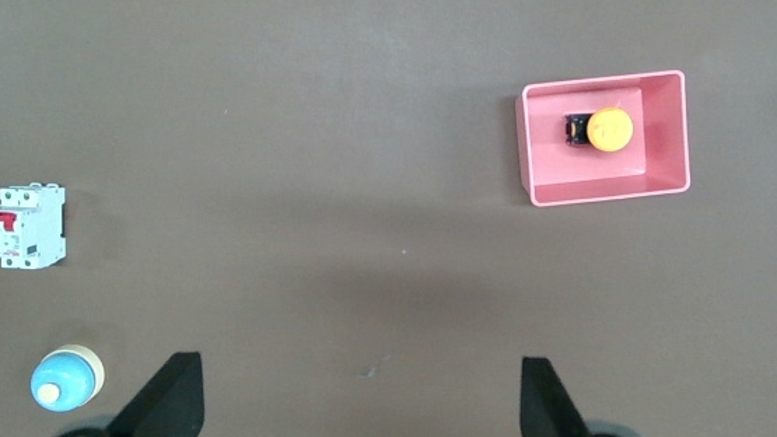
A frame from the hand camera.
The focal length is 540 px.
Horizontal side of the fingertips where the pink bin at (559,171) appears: right
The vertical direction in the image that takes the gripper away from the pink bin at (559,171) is down.
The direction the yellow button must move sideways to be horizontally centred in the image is left.
